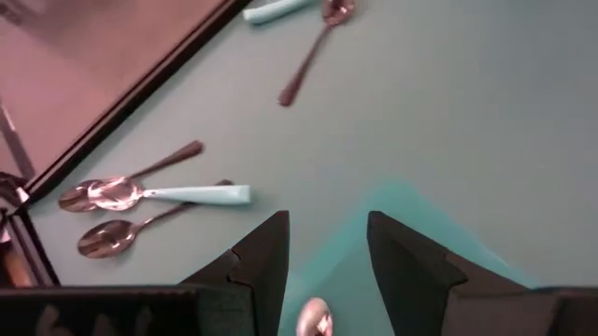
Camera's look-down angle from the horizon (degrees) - 65 degrees
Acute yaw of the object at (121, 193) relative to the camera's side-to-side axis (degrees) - 1 degree
